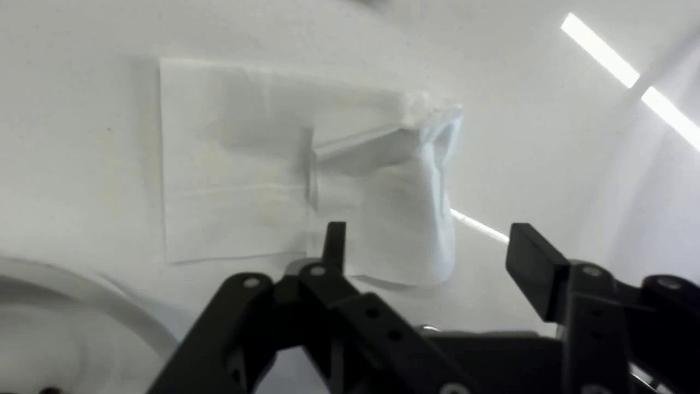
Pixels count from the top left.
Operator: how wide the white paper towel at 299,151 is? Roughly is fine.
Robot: 79 millimetres
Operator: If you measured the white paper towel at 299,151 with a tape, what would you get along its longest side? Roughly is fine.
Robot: 124 millimetres
